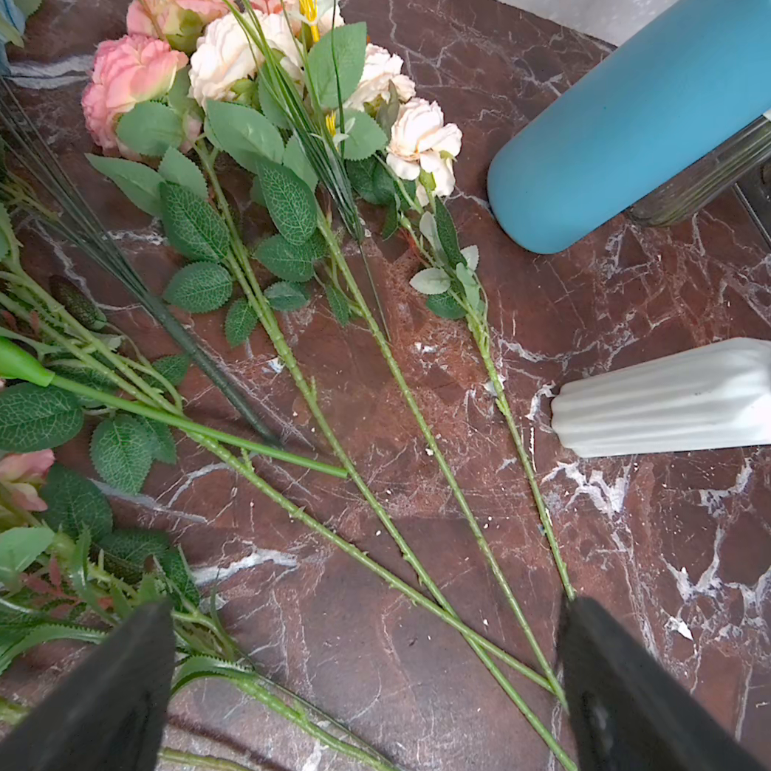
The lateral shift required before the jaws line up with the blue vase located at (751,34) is 0.20 meters right.
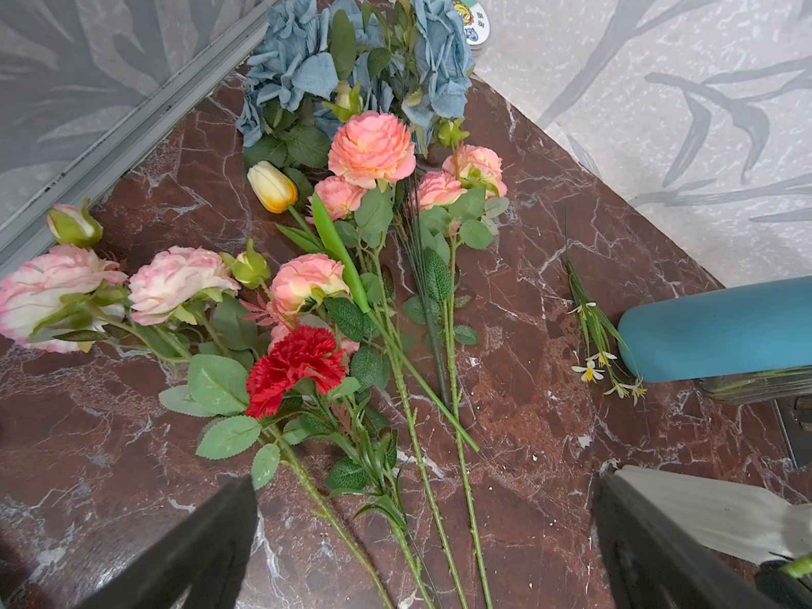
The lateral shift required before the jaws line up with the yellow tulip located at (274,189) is 0.13 meters left.
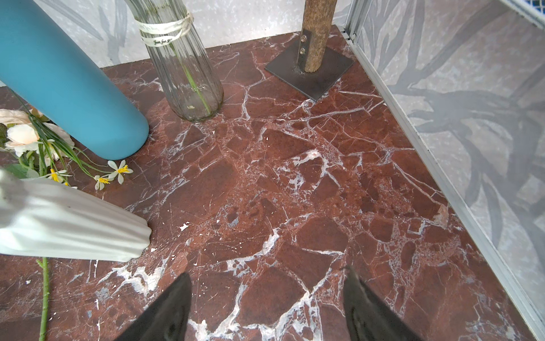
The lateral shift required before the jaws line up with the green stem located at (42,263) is 0.32 meters left.
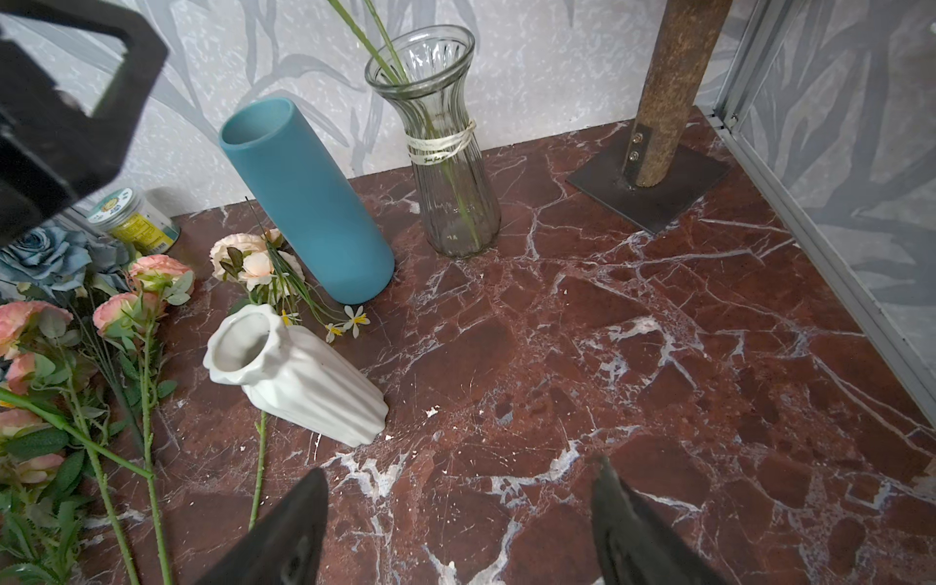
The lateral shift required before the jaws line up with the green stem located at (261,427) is 0.22 meters left.
